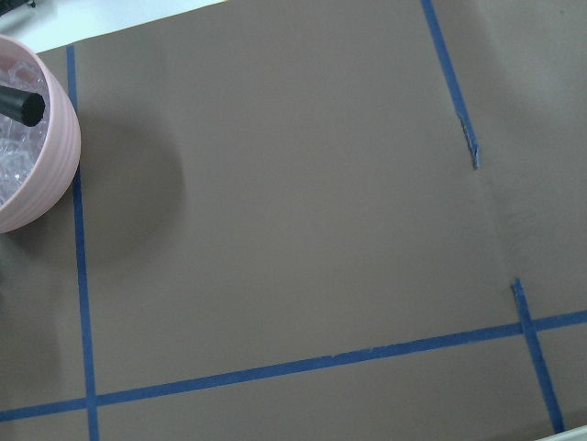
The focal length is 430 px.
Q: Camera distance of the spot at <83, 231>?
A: About 44.3 cm.
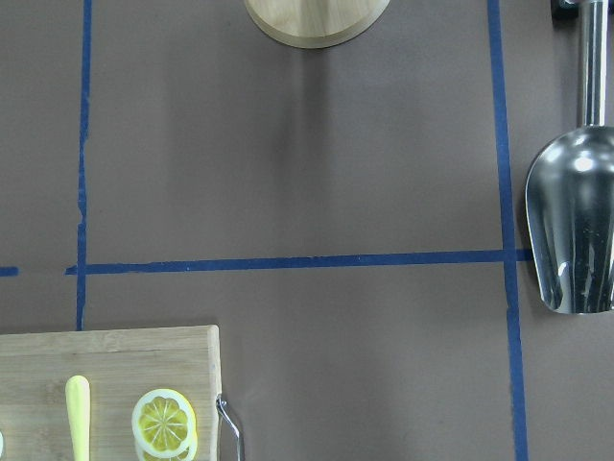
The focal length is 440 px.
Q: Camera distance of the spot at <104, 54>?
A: About 45.7 cm.
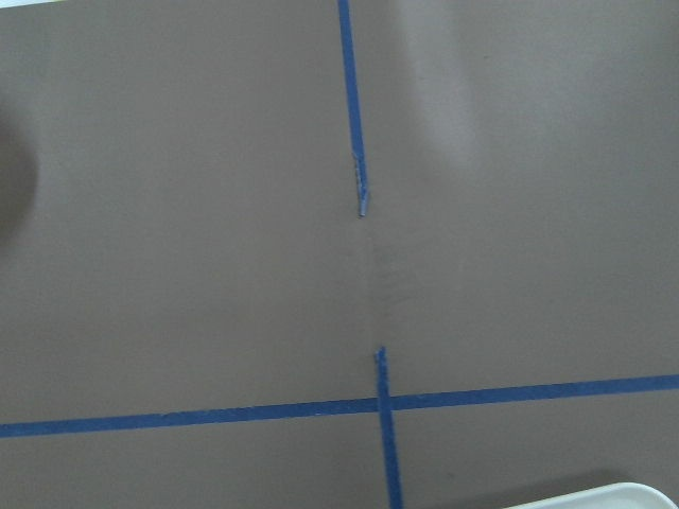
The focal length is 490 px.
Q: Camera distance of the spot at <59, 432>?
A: About 37.4 cm.
